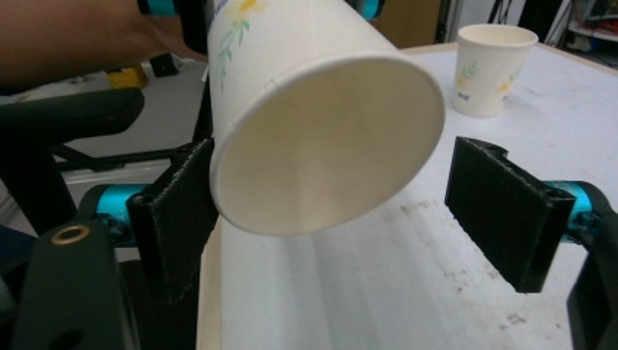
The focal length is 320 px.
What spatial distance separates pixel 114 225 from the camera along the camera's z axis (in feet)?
0.256

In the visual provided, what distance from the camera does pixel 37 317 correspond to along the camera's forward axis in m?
0.048

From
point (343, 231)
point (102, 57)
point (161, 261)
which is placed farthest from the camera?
point (102, 57)

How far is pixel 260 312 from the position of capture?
18.9 cm

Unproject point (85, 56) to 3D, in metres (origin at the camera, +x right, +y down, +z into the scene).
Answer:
(-0.192, -0.103, 0.270)

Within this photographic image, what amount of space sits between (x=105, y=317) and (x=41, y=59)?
12.59 inches

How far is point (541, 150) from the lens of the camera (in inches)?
11.52

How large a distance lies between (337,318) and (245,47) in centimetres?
15.7

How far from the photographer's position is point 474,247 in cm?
21.4

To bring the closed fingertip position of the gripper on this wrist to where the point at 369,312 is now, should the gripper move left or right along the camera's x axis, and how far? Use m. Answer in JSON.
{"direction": "right", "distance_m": 0.027}

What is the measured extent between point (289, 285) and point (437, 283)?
9.3 centimetres

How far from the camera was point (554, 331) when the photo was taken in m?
0.169

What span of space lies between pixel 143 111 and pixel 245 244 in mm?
1984

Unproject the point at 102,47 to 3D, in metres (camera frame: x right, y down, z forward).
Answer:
(-0.174, -0.108, 0.266)

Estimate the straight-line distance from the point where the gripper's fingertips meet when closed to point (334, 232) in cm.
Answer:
12.5

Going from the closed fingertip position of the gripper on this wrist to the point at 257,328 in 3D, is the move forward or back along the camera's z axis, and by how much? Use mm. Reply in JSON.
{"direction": "forward", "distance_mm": 69}

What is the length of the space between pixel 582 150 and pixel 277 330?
31.1 cm

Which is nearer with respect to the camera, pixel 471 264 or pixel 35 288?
pixel 35 288

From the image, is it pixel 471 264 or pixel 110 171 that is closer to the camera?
pixel 471 264

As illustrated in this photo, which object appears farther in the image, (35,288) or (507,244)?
(507,244)

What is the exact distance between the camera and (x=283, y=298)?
7.66 inches

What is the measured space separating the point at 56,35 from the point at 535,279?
0.349 meters

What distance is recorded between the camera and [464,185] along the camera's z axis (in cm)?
9.6

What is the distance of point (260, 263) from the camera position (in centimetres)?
21.5

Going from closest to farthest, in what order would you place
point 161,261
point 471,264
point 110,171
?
point 161,261 → point 471,264 → point 110,171

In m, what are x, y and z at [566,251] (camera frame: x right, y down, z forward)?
(0.170, 0.050, 0.206)

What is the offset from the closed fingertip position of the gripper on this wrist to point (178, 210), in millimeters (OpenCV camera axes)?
(-40, 0, -38)
